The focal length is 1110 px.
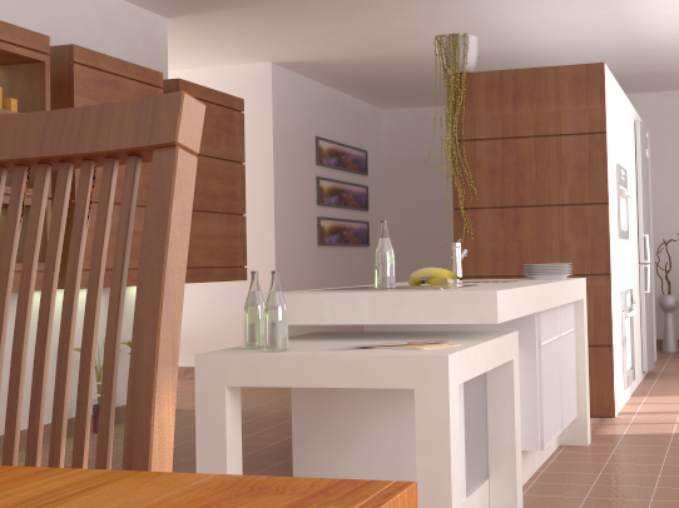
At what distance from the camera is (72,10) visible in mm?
6116

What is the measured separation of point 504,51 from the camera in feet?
27.8

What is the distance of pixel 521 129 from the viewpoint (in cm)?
635

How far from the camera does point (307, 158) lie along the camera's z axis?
944 cm

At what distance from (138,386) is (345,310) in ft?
8.14

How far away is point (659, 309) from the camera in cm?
1063

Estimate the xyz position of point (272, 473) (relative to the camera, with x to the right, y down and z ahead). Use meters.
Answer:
(-0.29, 0.94, 4.80)

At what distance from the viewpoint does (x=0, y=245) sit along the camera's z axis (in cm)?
532

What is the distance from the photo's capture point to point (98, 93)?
5.66 m

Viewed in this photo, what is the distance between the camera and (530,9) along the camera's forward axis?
23.1ft

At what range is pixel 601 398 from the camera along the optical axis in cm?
620

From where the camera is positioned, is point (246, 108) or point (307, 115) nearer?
point (246, 108)

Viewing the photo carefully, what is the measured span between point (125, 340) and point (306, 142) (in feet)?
10.9

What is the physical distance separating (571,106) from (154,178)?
5.44 m

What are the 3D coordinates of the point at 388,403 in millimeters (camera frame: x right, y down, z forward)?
(155, 464, 3464)

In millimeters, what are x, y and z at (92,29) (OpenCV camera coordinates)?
(-1399, -1274, 6304)

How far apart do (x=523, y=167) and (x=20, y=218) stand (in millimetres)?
5366

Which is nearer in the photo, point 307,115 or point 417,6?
point 417,6

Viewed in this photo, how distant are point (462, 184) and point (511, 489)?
2.97 meters

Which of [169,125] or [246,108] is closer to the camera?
[169,125]

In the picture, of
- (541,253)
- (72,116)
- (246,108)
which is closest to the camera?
(72,116)

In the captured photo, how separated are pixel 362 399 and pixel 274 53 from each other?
529cm

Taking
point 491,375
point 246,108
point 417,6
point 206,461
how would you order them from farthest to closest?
point 246,108, point 417,6, point 491,375, point 206,461
